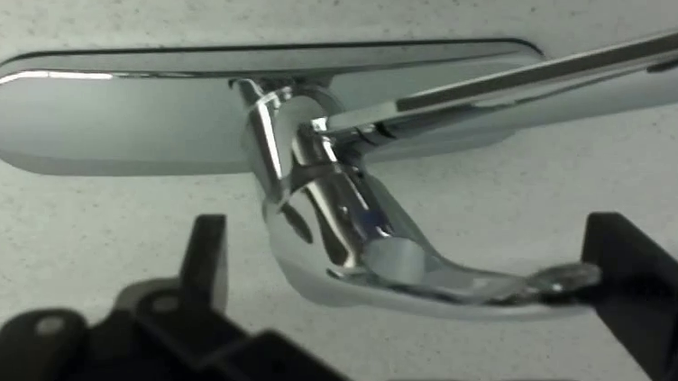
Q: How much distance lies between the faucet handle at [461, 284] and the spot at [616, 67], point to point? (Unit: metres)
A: 0.072 metres or so.
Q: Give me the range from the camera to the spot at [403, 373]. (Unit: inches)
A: Somewhere near 14.7 inches.
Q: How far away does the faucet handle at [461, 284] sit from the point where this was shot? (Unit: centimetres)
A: 19.6 centimetres from the camera.
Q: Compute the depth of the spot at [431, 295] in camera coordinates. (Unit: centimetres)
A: Its depth is about 19.8 centimetres.
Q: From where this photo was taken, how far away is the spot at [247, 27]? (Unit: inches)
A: Maybe 10.3 inches.
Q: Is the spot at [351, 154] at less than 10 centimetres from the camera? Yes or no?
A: no
